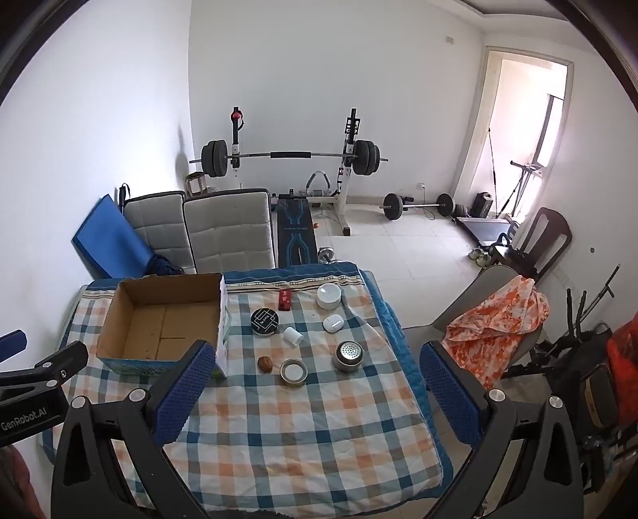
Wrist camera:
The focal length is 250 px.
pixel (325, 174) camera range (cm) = 228.8
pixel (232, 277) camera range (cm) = 73.7
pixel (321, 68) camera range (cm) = 160.7
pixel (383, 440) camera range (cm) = 42.5
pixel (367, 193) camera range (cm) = 260.6
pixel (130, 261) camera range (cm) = 92.4
